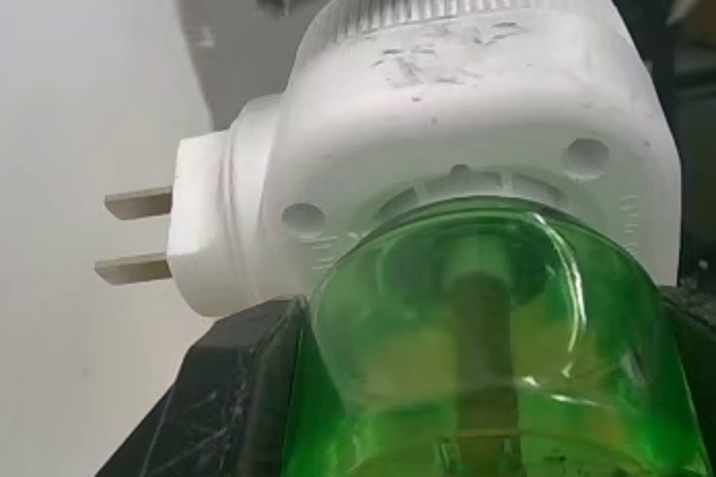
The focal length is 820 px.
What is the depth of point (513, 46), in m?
0.095
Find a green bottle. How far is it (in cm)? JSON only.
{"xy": [496, 463], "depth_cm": 7.5}
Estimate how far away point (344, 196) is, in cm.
9.7
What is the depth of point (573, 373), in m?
0.075
